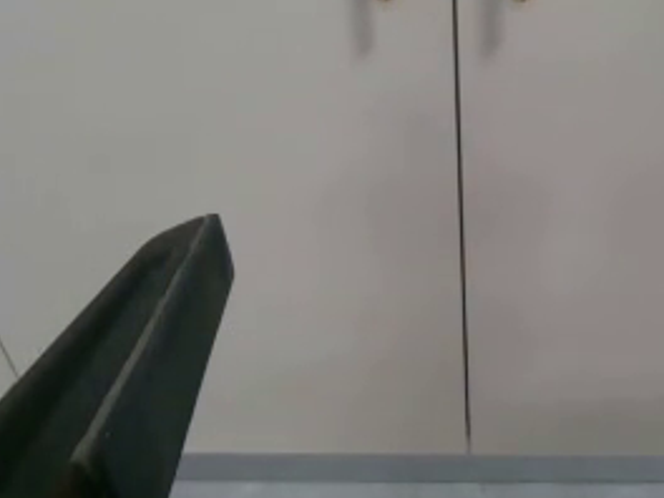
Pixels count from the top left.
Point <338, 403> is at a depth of 741 mm.
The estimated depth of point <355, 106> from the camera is 561 mm.
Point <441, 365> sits 696 mm from the camera.
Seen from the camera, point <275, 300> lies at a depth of 677 mm.
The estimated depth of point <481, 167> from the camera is 573 mm.
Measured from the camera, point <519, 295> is 638 mm away.
